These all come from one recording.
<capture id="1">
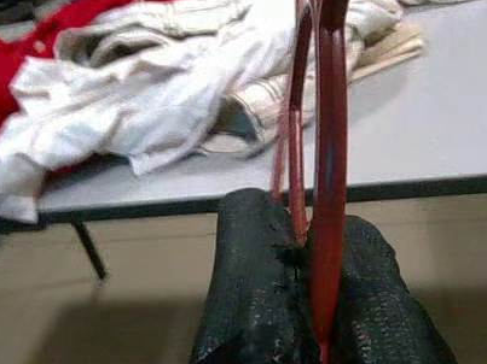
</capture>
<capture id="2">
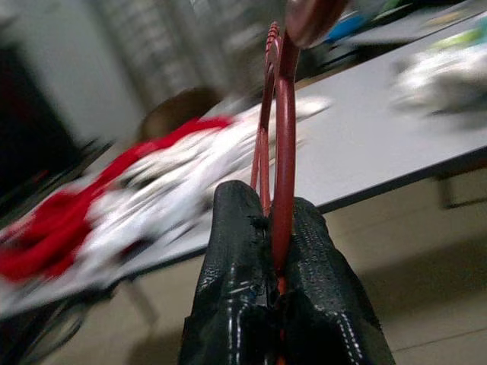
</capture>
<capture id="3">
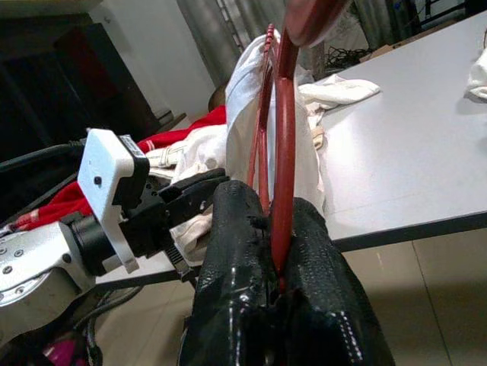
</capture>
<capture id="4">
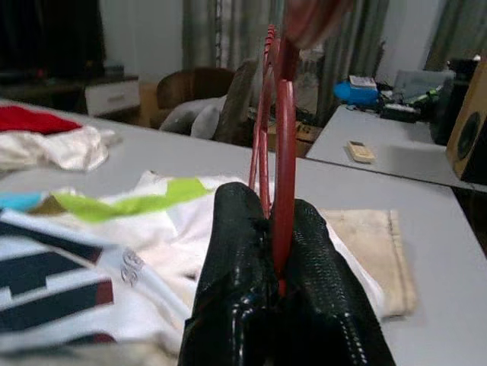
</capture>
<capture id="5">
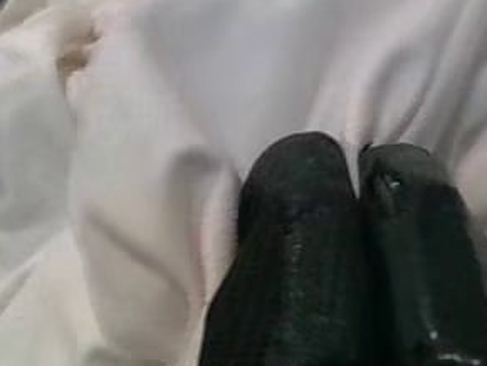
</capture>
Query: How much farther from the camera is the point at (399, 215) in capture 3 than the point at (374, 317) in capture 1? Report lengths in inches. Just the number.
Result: 7.9
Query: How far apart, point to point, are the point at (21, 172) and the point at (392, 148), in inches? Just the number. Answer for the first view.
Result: 10.6
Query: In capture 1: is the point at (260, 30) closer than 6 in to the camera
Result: no
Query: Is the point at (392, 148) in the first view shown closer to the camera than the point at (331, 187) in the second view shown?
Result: yes
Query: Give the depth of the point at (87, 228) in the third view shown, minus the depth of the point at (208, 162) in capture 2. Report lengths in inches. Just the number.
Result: -9.5
